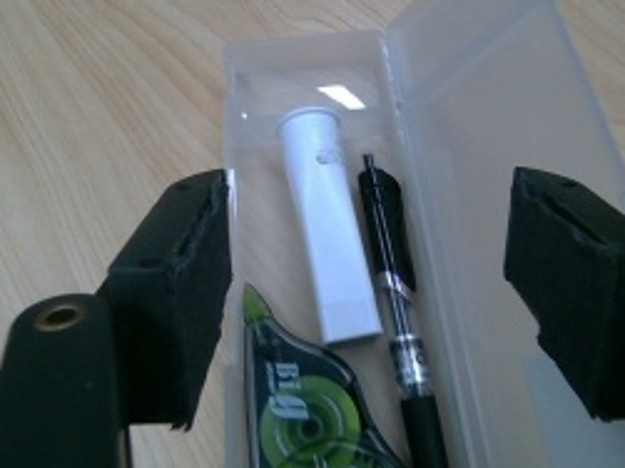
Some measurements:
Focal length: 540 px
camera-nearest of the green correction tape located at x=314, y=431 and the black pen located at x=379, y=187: The green correction tape
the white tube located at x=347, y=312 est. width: 19 millimetres
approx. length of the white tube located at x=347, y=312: 89 millimetres
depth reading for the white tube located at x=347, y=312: 179 millimetres
